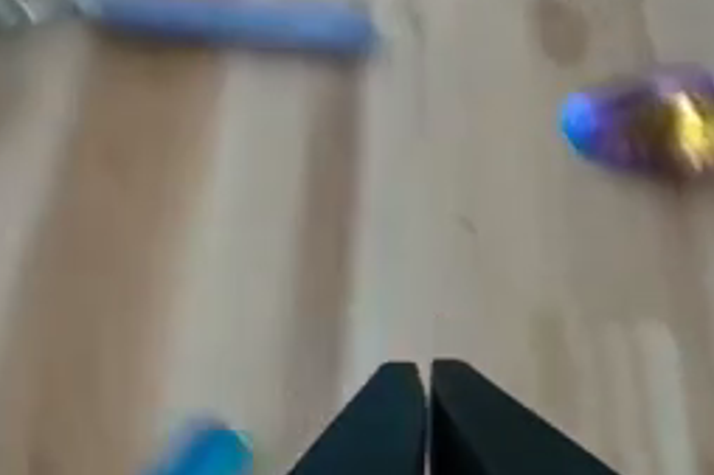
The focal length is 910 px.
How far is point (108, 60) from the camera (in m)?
0.280
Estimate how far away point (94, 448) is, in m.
0.213
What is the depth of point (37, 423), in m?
0.215
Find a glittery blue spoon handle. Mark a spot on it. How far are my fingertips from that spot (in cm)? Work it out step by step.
Where the fingertips would meet: at (433, 406), depth ≈ 11.0 cm
Glittery blue spoon handle: at (215, 18), depth ≈ 28.5 cm
Forward = object depth - fingertip depth = 28.5 - 11.0 = 17.5 cm
Right of the fingertips ≈ -5.2 cm
Down from the fingertips ≈ -9.1 cm
Total distance = sqrt(forward^2 + right^2 + down^2) = sqrt(17.5^2 + (-5.2)^2 + (-9.1)^2) = 20.4 cm
